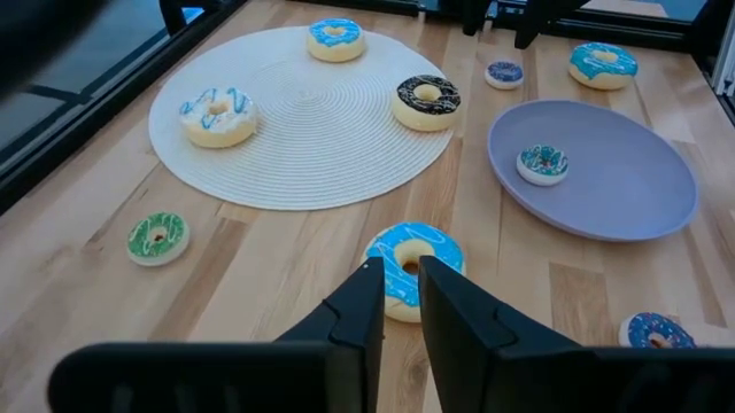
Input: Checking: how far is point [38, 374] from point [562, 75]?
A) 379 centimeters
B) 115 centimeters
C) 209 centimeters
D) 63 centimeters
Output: D)
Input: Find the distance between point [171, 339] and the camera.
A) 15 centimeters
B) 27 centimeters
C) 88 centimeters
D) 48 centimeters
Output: B)
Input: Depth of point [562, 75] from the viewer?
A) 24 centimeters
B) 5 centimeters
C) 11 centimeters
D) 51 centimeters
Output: D)
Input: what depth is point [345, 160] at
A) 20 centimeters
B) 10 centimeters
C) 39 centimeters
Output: C)
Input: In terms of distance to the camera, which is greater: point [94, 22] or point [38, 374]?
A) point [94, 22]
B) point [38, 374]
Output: A)
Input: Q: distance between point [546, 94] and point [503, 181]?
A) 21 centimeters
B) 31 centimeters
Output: A)
